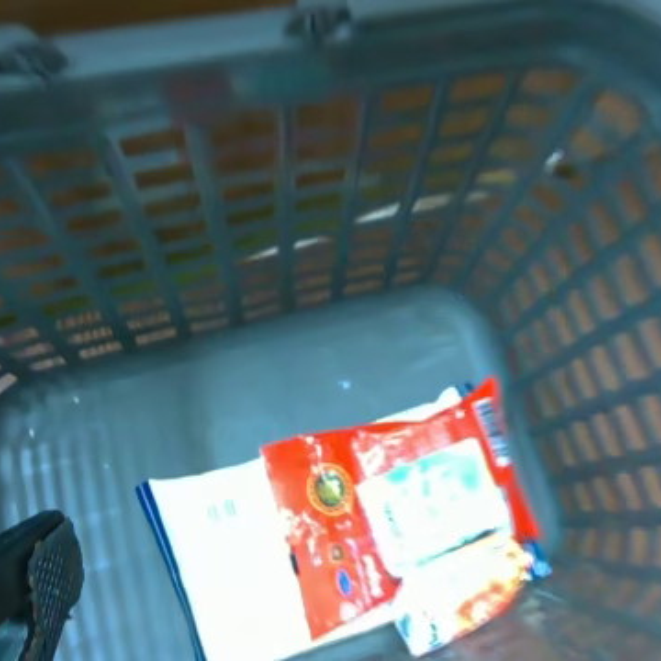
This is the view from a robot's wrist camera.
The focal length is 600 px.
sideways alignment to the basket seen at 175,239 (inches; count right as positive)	-4
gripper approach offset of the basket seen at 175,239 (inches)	9
